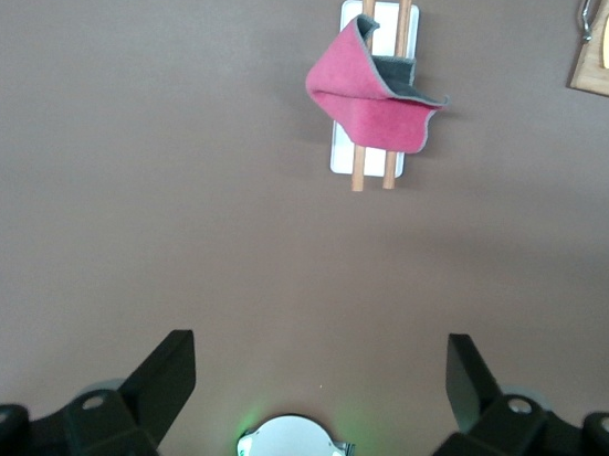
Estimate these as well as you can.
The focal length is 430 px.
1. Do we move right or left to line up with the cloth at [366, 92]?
Right.
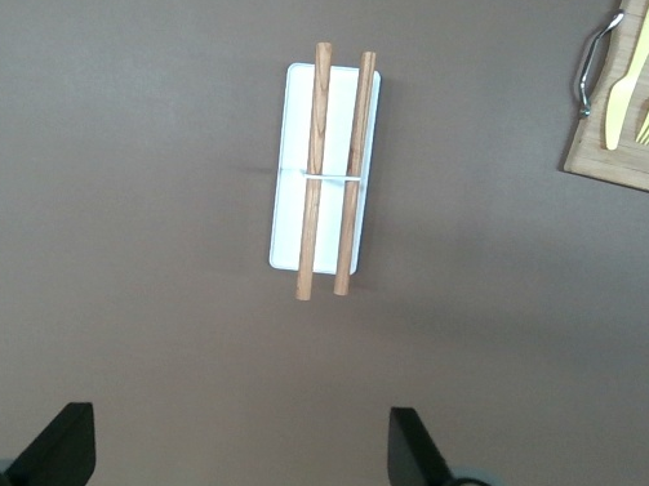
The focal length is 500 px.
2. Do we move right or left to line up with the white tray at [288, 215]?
Right.
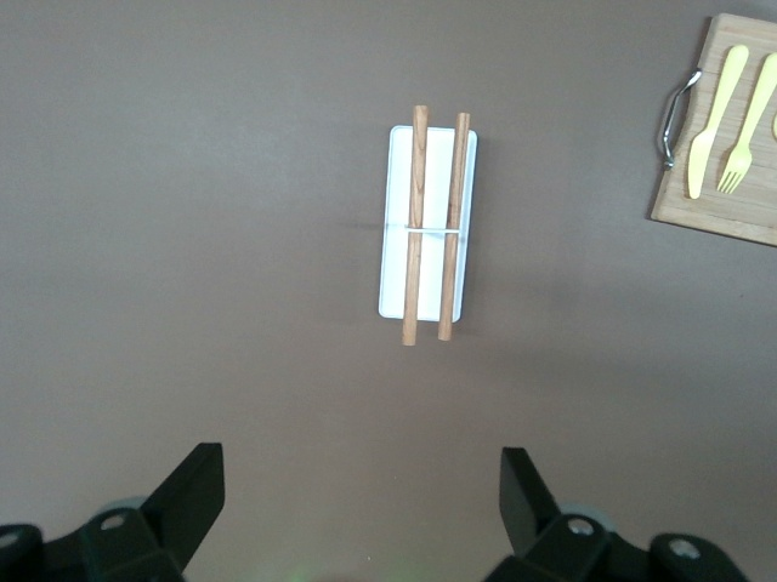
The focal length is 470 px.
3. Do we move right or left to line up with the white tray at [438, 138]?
Right.
